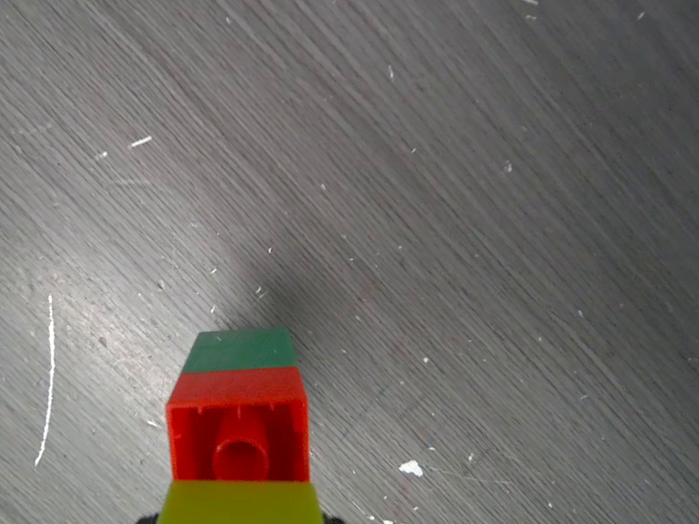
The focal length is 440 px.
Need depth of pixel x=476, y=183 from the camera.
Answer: 203 mm
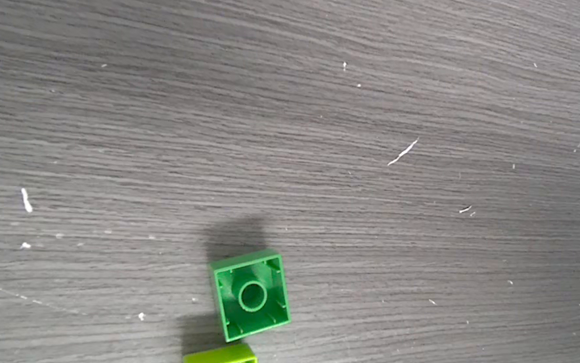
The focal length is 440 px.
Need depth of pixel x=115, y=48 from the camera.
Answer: 205 mm
